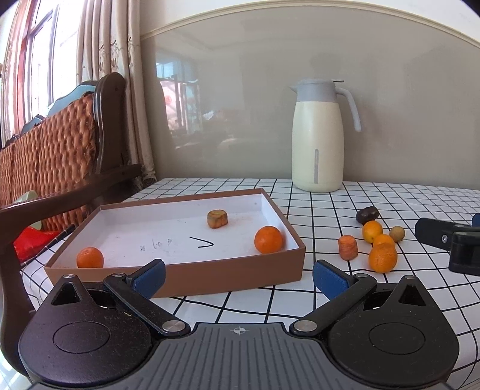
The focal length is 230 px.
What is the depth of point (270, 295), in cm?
22.6
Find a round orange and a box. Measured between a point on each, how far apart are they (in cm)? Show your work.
Round orange: at (269, 238), depth ≈ 28.1 cm
Box: at (127, 238), depth ≈ 34.8 cm
Offset across the image ≈ 23.0 cm
Depth offset = 34.8 − 28.1 = 6.7 cm
Total distance = √(offset across the image² + depth offset²) = √(23.0² + 6.7²) = 24.0 cm
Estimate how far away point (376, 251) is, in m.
0.228
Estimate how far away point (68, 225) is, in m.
0.614
